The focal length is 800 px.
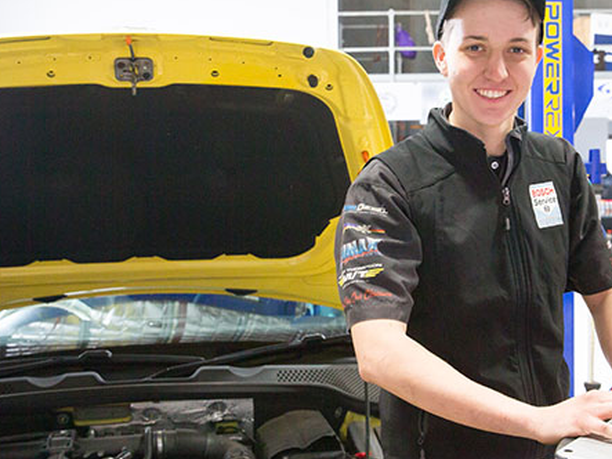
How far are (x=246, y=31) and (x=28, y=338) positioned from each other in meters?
4.61

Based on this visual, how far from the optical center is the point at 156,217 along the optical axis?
7.69 ft

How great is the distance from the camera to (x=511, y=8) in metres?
1.35

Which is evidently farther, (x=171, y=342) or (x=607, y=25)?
(x=607, y=25)

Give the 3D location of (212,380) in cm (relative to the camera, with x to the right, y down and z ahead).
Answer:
(-23, 38, 202)

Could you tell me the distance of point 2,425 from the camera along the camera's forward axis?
2.14 m

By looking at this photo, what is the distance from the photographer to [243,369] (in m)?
2.08

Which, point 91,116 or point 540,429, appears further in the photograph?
point 91,116

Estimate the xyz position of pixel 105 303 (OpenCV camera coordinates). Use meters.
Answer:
(-0.60, 0.22, 2.45)

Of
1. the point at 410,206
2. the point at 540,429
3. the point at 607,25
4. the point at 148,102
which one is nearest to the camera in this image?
the point at 540,429

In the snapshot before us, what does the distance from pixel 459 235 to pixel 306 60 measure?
740mm

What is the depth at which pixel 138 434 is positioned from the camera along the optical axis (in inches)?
81.5

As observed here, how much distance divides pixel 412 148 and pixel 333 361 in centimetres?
92

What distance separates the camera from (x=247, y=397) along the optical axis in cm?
205

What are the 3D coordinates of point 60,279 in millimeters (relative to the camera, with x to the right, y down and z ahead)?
(-700, 144, 2354)

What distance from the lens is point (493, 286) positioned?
1321 mm

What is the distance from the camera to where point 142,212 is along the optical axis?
2.33 m

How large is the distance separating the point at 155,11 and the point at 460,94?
583 cm

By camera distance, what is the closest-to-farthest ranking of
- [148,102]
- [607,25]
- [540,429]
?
[540,429], [148,102], [607,25]

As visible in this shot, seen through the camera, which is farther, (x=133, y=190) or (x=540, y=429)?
(x=133, y=190)

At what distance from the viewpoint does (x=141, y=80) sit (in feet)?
6.15

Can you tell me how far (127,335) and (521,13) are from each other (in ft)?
4.85

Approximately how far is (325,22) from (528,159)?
207 inches
